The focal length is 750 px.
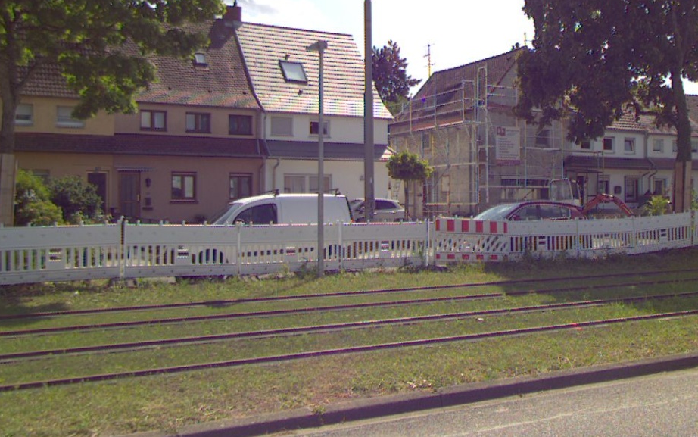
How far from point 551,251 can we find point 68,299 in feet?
36.1

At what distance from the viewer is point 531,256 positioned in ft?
56.2

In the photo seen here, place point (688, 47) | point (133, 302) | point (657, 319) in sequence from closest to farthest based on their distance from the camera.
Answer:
point (657, 319)
point (133, 302)
point (688, 47)

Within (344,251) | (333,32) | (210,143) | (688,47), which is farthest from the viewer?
(333,32)

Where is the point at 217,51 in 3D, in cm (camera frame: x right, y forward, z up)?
(-625, 3587, 771)

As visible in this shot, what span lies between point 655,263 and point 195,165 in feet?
70.7

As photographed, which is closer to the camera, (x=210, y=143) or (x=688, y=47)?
(x=688, y=47)

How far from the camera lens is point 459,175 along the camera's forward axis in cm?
4043

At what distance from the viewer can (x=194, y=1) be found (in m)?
14.2

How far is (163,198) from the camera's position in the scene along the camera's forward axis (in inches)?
1272

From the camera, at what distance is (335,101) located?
36.1 m

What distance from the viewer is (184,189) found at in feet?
108

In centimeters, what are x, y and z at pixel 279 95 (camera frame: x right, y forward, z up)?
(-322, 3498, 552)

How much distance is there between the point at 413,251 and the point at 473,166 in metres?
23.6

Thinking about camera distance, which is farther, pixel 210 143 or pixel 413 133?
pixel 413 133

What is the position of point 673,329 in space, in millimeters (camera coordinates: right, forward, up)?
(3659, 8240, -1203)

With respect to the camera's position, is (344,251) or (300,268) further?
(344,251)

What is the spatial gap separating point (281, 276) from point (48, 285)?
394cm

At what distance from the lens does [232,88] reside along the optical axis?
3450 centimetres

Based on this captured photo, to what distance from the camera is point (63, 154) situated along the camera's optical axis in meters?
30.5

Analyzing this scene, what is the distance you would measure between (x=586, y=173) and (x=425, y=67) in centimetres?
1245

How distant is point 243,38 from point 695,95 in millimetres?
34338

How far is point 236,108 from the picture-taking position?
110ft
